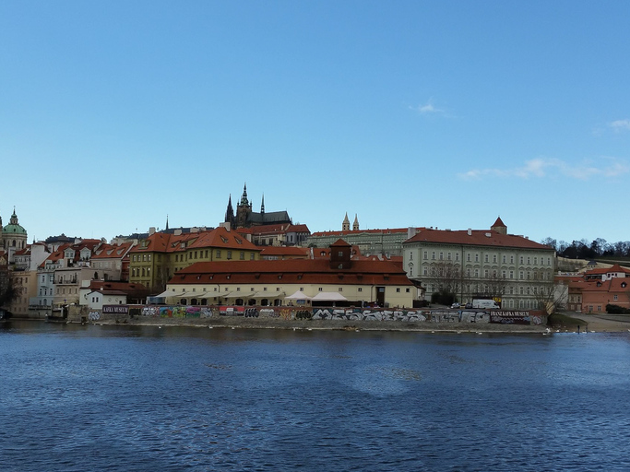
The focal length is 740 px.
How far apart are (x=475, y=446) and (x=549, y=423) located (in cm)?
550

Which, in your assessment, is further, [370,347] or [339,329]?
[339,329]

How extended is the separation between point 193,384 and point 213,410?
6.65 m

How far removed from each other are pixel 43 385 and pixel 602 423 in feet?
82.0

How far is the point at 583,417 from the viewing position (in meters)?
30.1

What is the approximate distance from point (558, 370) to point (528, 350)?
1198cm

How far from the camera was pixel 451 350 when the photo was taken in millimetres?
54331

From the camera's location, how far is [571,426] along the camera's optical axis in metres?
28.3

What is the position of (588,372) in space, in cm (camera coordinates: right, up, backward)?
(1603, -805, -4379)

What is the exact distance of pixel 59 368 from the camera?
1665 inches

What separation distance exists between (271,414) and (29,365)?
2071 cm

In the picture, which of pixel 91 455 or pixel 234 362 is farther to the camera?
pixel 234 362

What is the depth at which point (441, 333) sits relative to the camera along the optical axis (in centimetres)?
7454

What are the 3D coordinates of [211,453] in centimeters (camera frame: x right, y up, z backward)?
(-323, -681, -2325)

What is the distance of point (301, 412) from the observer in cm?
2965

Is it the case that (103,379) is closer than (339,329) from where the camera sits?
Yes

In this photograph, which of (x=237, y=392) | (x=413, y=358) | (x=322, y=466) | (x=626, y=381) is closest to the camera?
(x=322, y=466)

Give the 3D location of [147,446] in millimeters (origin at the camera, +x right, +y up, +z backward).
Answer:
(-5358, -6731, -23691)

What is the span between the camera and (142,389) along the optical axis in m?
34.8

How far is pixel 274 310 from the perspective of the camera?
259 feet

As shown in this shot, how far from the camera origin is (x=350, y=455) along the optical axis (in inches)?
911

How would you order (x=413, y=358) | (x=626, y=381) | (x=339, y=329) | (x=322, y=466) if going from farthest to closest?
(x=339, y=329) > (x=413, y=358) > (x=626, y=381) > (x=322, y=466)

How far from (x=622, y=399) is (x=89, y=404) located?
939 inches
